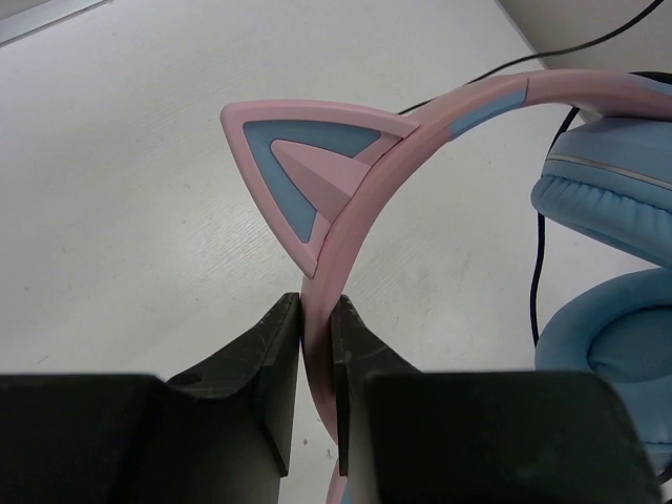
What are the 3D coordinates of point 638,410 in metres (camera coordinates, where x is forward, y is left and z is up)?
(0.151, -0.111, -0.056)

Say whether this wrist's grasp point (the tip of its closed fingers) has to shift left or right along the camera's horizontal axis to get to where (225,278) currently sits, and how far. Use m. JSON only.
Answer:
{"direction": "left", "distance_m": 0.108}

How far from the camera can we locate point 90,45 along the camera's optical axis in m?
0.412

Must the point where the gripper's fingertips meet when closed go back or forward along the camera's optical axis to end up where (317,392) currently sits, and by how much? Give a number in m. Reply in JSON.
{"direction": "back", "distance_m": 0.020}

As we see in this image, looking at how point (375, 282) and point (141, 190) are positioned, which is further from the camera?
point (375, 282)

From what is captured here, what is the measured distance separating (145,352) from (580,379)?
0.411m

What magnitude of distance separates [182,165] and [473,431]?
43.7 cm

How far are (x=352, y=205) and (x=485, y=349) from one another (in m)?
0.421

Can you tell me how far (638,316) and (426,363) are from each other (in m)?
0.310

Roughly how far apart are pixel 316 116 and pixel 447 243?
40.5cm

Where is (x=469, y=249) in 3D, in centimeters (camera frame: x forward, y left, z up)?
(49.7, -15.9, 1.0)

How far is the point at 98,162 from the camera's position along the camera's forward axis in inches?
15.62

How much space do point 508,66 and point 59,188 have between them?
0.564m

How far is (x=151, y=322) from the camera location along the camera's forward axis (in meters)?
0.388

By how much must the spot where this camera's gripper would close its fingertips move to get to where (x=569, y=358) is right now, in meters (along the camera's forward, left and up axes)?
(0.023, -0.104, -0.027)

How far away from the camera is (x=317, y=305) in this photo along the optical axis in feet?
0.400

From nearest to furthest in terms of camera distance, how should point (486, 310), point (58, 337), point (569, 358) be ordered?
1. point (569, 358)
2. point (58, 337)
3. point (486, 310)

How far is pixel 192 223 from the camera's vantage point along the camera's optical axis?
1.354 ft

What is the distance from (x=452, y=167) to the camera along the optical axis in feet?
1.668

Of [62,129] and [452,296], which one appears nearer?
[62,129]

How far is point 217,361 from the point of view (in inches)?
3.31

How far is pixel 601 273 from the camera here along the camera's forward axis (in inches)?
21.55

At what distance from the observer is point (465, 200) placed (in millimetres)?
506

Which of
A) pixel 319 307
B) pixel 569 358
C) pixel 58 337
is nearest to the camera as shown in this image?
pixel 319 307

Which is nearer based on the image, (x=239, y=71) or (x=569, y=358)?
(x=569, y=358)

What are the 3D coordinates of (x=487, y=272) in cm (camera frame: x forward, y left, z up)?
(49.9, -18.1, -1.8)

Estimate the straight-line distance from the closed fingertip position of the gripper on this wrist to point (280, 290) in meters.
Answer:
0.283
